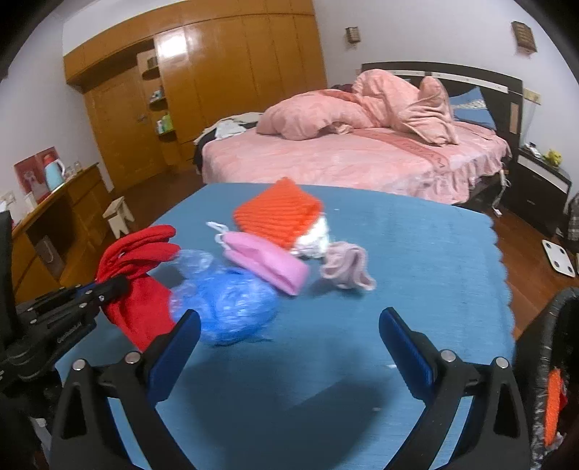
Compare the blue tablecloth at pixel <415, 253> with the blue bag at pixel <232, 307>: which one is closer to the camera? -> The blue bag.
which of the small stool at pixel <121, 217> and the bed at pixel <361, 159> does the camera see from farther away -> The small stool.
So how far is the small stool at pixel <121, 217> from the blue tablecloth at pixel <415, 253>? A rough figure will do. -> About 205 cm.
